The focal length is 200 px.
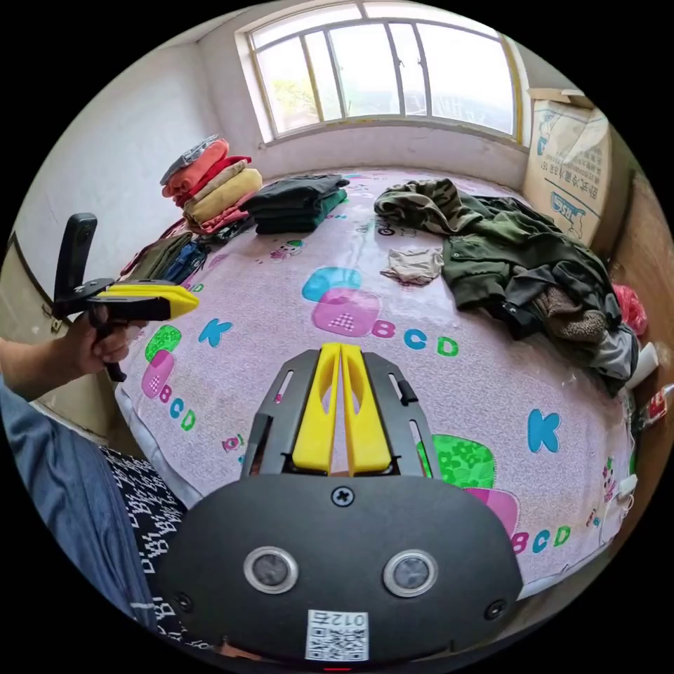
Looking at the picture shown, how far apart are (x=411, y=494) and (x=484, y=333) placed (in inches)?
17.62

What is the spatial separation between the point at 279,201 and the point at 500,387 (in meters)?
0.892

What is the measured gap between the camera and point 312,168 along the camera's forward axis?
174.2cm

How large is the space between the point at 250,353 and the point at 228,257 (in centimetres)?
55.9

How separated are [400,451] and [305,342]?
372 millimetres

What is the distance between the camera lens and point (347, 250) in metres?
0.605

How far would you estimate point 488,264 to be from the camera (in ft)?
1.290

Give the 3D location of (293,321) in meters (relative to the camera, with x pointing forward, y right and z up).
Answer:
(0.457, -0.109, 0.049)

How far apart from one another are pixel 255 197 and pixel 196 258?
1.391 ft

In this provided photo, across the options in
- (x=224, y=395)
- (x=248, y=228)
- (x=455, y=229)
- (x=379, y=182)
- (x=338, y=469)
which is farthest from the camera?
(x=379, y=182)

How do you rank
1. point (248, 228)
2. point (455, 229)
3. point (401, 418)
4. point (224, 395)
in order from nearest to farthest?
point (401, 418) < point (224, 395) < point (455, 229) < point (248, 228)

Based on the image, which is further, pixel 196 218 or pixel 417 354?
pixel 196 218

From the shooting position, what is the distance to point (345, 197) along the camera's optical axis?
89.4 centimetres

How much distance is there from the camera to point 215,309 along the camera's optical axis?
0.532m

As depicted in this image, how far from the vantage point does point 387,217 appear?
71.1 centimetres

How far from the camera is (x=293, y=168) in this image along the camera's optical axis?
1.787m

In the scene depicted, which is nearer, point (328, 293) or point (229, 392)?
point (229, 392)

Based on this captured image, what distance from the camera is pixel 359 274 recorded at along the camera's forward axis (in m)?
0.525

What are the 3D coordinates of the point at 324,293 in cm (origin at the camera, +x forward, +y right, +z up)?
(49.8, -4.1, 12.5)

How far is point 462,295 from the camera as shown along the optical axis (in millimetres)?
404

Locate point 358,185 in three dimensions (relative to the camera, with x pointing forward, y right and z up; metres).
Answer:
(1.095, 0.127, 1.071)

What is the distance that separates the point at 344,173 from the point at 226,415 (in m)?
2.069

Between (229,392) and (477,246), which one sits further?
(477,246)
